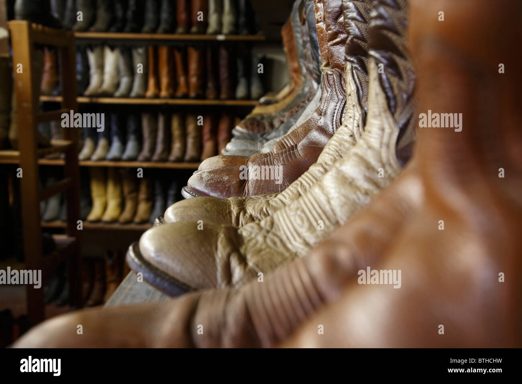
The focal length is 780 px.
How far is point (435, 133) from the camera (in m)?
2.040
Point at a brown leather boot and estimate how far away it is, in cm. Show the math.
Location: (225, 74)
Edge pixels: (224, 45), (226, 99)
Size in the image = √((226 - 224)² + (99 - 45)²) = 54 px
True size ≈ 32.2 cm
Depth = focal length × true size / size in the image = 780 × 32.2 / 54 = 465.1 cm
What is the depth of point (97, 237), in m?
5.075
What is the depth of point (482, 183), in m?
2.017
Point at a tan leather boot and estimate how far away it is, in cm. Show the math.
Location: (97, 194)
Edge pixels: (96, 221), (98, 168)
Size in the image = √((98 - 96)² + (221 - 168)²) = 53 px
True size ≈ 32.5 cm
Depth = focal length × true size / size in the image = 780 × 32.5 / 53 = 478.3 cm
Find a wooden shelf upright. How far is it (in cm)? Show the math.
Location: (33, 154)
Edge pixels: (39, 26), (43, 317)
Size in the image = √((43 - 39)² + (317 - 26)²) = 291 px
True size ≈ 137.4 cm
Depth = focal length × true size / size in the image = 780 × 137.4 / 291 = 368.3 cm
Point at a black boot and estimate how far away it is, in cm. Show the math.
Location: (82, 70)
Edge pixels: (81, 45), (82, 94)
Size in the image = √((82 - 81)² + (94 - 45)²) = 49 px
True size ≈ 29.3 cm
Depth = focal length × true size / size in the image = 780 × 29.3 / 49 = 466.4 cm
